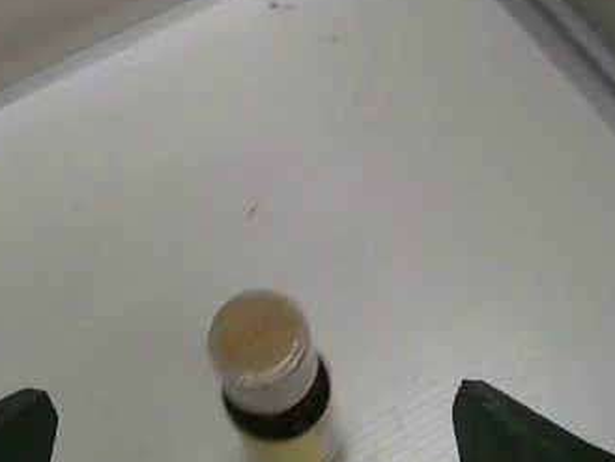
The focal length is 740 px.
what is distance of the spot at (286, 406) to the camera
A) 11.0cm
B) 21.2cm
B
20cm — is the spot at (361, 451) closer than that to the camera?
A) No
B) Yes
A
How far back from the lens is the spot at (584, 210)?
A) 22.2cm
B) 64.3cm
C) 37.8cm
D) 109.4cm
C
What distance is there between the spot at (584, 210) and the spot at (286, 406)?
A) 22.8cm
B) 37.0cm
A
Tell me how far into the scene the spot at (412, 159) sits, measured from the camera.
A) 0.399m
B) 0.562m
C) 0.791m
A
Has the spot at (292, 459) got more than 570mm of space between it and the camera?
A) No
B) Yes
A
